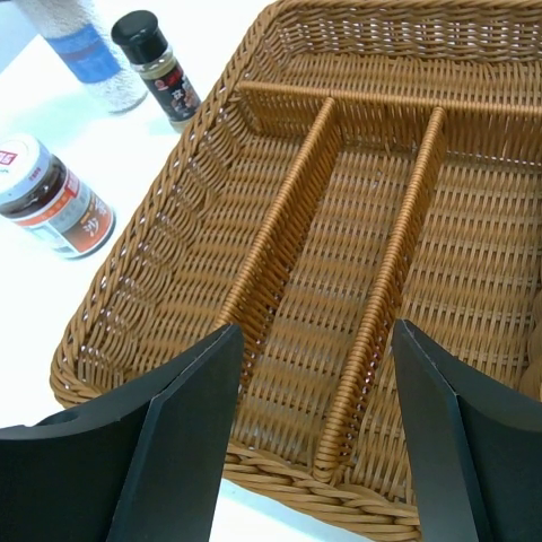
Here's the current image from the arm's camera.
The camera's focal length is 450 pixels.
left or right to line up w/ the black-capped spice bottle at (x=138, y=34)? left
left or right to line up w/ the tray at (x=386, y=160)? right
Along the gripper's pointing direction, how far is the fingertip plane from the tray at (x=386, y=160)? 223 mm
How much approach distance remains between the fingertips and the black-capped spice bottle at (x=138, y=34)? 298 mm
